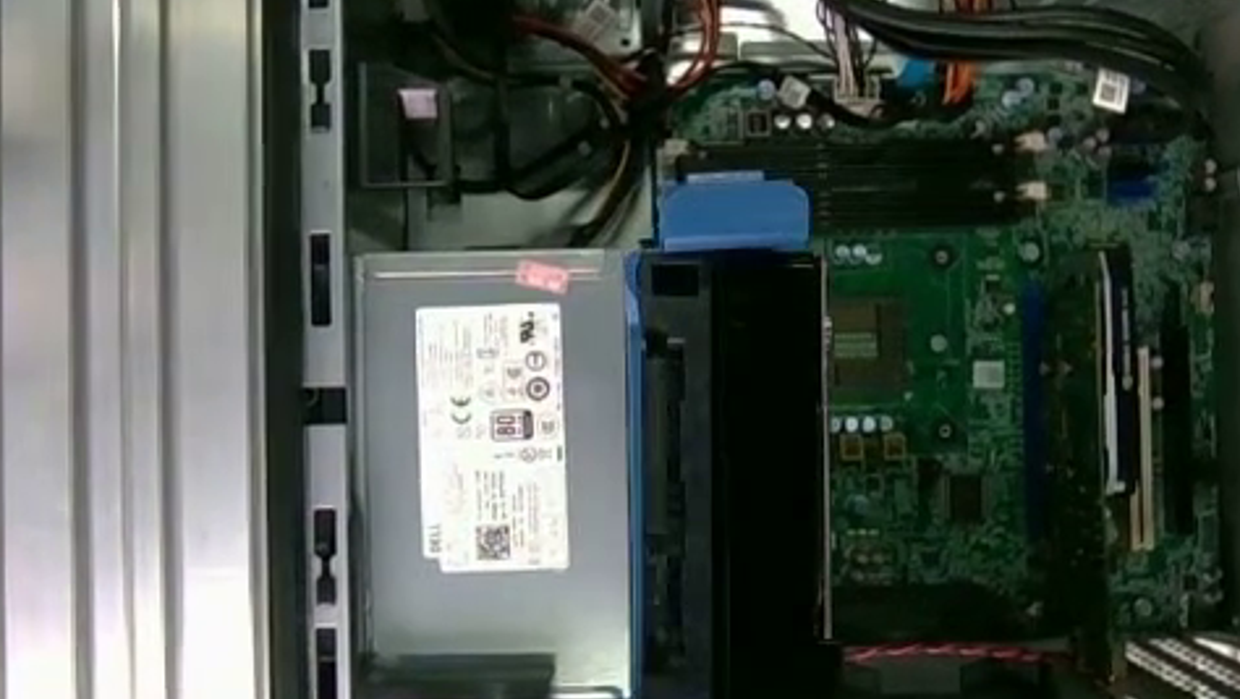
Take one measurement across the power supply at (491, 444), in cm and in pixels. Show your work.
Actual size ~ 11.6 cm
Opposite edges: (488, 254), (495, 651)
Size in pixels = sqrt((495 - 488)**2 + (651 - 254)**2) = 397 px
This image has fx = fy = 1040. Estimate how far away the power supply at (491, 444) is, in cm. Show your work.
Distance = focal length * actual size / size in pixels = 1040 * 11.6 / 397 = 30.4 cm
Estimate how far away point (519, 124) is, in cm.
45.5
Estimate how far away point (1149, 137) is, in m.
0.438
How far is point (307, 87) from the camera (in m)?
0.295
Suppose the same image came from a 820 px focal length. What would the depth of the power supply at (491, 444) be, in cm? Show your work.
Distance = focal length * actual size / size in pixels = 820 * 11.6 / 397 = 24.0 cm
